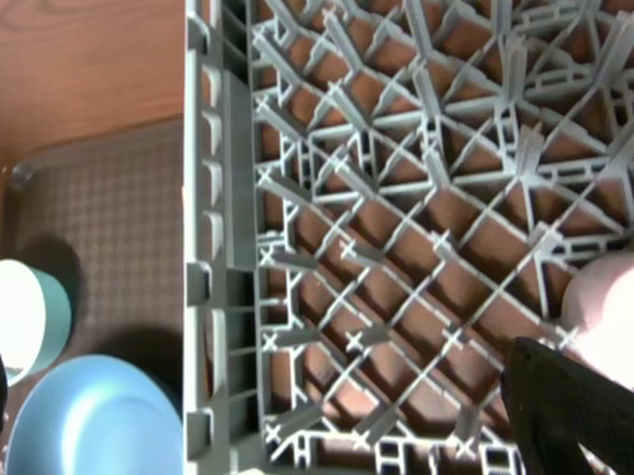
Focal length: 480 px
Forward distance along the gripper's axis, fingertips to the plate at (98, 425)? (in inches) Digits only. 9.7
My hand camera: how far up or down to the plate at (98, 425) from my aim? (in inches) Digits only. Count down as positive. 11.8
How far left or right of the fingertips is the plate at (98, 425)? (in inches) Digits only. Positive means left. 5.8
